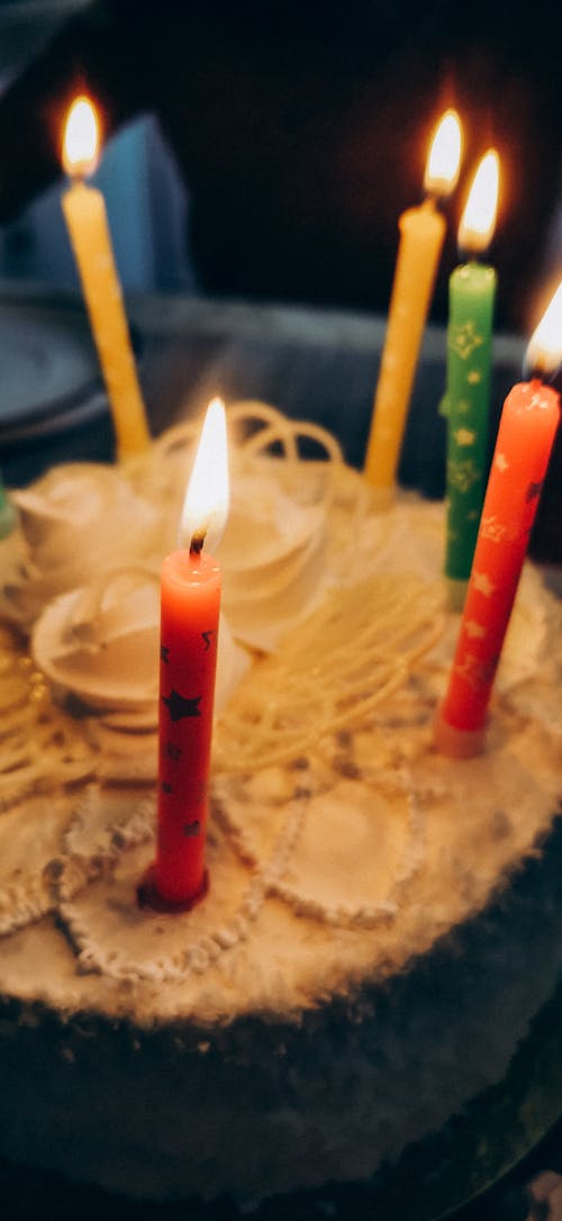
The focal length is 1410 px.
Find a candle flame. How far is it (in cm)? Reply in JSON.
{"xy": [208, 484], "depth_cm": 19.8}
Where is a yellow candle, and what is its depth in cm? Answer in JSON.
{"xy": [409, 309], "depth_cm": 29.6}
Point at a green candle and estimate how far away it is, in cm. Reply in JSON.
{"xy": [469, 379], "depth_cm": 26.9}
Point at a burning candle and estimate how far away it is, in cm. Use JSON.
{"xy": [190, 678], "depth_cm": 20.3}
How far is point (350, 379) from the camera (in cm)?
40.5
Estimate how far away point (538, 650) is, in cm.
28.6
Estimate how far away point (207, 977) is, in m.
0.23
